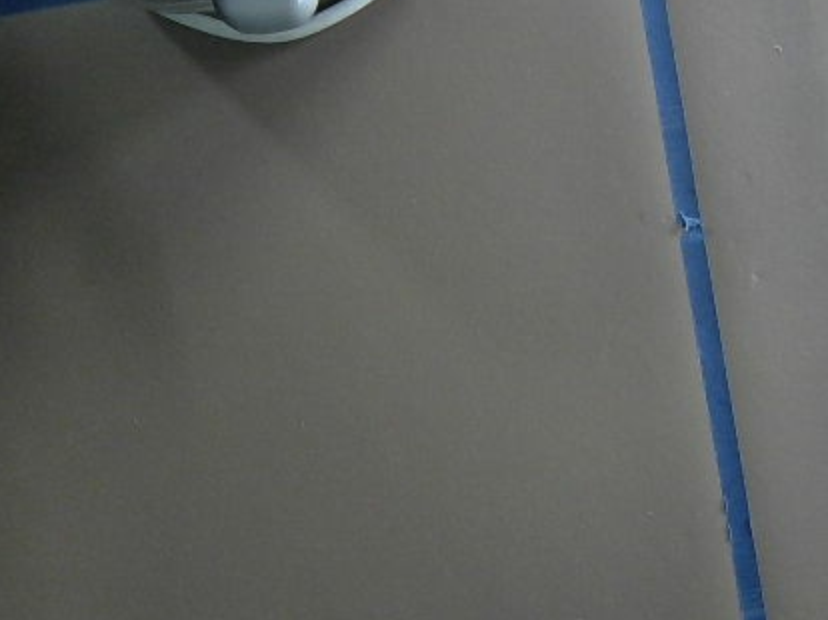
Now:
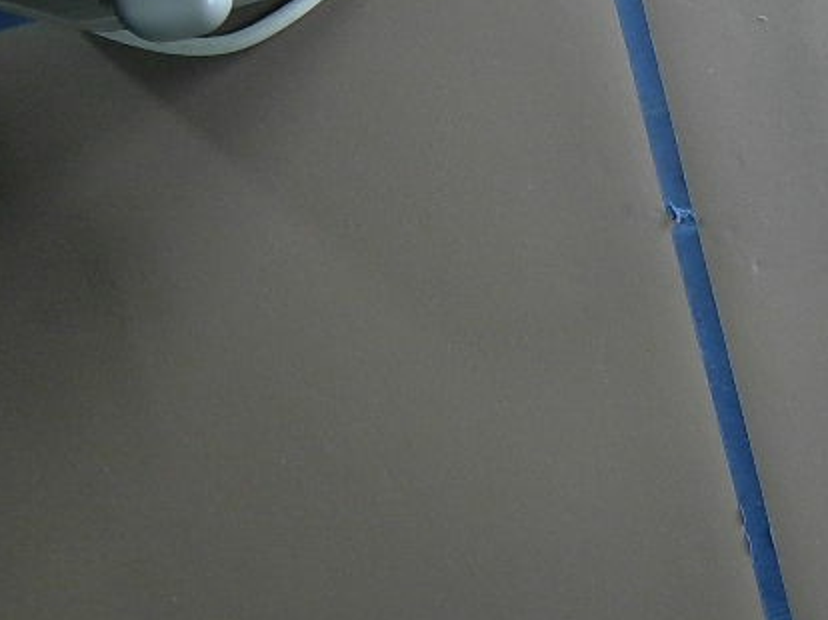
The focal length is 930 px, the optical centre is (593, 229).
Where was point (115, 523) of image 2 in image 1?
[140, 471]
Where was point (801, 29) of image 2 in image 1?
[812, 60]
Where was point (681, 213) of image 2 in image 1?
[689, 221]
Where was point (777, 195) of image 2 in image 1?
[779, 211]
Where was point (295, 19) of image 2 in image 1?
[347, 14]
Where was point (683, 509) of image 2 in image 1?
[670, 495]
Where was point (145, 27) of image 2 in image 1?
[238, 18]
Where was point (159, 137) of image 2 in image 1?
[211, 114]
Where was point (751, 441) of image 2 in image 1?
[738, 437]
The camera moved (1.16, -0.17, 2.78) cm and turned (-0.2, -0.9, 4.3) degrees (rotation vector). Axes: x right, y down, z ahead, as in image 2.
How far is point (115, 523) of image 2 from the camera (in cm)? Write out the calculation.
Match in image 1: (140, 471)
Lens distortion: small
With the camera's turn undone = (140, 471) rotated by (0.2, 0.9, -4.3) degrees = (177, 498)
Parallax in x = 177 - 115 = 62 px
Pixels from centre = 177 - 593 = -416 px
Depth = (focal length * move right - pixels from centre * move ahead) / parallax = (930 * 1.16 - (-416) * 2.78) / 62 = (1078.8 - (-1156.48)) / 62 = 2235.28 / 62 = 36.1 cm
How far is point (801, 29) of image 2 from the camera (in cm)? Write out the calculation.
Match in image 1: (812, 60)
Lens distortion: small
With the camera's turn undone = (812, 60) rotated by (0.2, 0.9, -4.3) degrees = (814, 39)
Parallax in x = 814 - 801 = 13 px
Pixels from centre = 814 - 593 = 221 px
Depth = (focal length * move right - pixels from centre * move ahead) / parallax = (930 * 1.16 - 221 * 2.78) / 13 = (1078.8 - 614.38) / 13 = 464.42 / 13 = 35.7 cm
